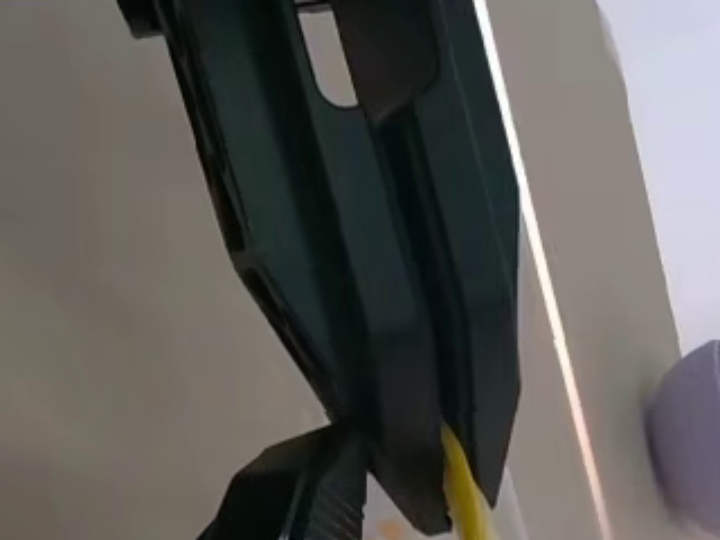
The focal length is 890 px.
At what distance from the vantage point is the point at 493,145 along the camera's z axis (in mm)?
103

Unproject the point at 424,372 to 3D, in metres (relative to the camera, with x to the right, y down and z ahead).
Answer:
(0.008, 0.012, 0.102)

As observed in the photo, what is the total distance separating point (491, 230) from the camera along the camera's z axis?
0.333 ft

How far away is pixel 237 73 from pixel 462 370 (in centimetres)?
4.1

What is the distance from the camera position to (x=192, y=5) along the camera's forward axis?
0.098 metres

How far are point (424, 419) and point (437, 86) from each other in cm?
3.8

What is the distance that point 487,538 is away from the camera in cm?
10.2

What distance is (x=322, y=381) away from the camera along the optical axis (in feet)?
0.331

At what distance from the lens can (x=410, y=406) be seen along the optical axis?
0.335ft

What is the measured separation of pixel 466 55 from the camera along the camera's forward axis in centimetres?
10.2

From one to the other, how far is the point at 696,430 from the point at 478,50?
0.475m

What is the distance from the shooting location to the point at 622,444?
1.618ft

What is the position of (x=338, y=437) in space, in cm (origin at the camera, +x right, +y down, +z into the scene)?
(-0.2, 1.6, 8.6)

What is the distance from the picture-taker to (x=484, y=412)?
10.6 centimetres

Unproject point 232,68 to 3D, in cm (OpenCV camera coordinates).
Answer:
(-1.3, -2.1, 9.8)
